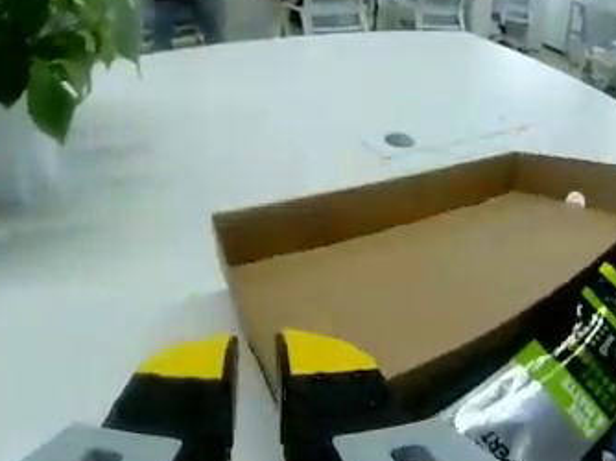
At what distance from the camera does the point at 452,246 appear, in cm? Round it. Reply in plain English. 26 cm or so.
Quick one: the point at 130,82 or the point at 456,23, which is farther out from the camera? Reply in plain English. I think the point at 456,23.
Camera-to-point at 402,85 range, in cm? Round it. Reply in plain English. It's about 65 cm away.
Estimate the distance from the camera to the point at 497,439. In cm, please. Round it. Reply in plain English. I'd say 16 cm.
